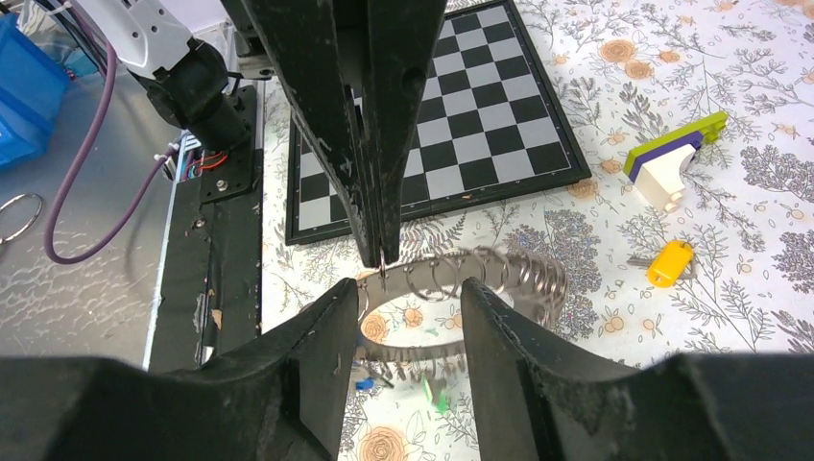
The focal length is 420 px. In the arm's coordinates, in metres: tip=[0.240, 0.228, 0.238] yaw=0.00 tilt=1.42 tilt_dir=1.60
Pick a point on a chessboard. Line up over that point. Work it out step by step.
Chessboard: pixel (495, 151)
Spot straight below the gripper: (471, 398)
Offset right in the image ≈ 0.046 m
Offset up in the image ≈ 0.239 m
Image right, in the arm's axes = (cos(yaw), sin(yaw)) = (cos(0.00), sin(0.00)) = (1.000, 0.000)
Image up, in the arm's axes = (-sin(yaw), cos(yaw)) = (0.000, 1.000)
Move = offset right * image right + offset up * image up = 0.046 * (1.000, 0.000) + 0.239 * (0.000, 1.000) = (0.046, 0.239) m
Target = tip + move = (0.240, 0.228) + (0.046, 0.239) = (0.286, 0.467) m
Length of the move = sqrt(0.046^2 + 0.239^2) = 0.243 m
Lined up before moving (within 0.02 m)? 0.243 >= 0.02, so no
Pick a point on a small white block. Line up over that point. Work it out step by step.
Small white block: pixel (659, 184)
Spot straight below the gripper: (471, 398)
Offset right in the image ≈ 0.183 m
Offset up in the image ≈ 0.166 m
Image right, in the arm's axes = (cos(yaw), sin(yaw)) = (cos(0.00), sin(0.00)) = (1.000, 0.000)
Image up, in the arm's axes = (-sin(yaw), cos(yaw)) = (0.000, 1.000)
Move = offset right * image right + offset up * image up = 0.183 * (1.000, 0.000) + 0.166 * (0.000, 1.000) = (0.183, 0.166) m
Target = tip + move = (0.240, 0.228) + (0.183, 0.166) = (0.423, 0.394) m
Length of the move = sqrt(0.183^2 + 0.166^2) = 0.247 m
Lined up before moving (within 0.02 m)? 0.247 >= 0.02, so no
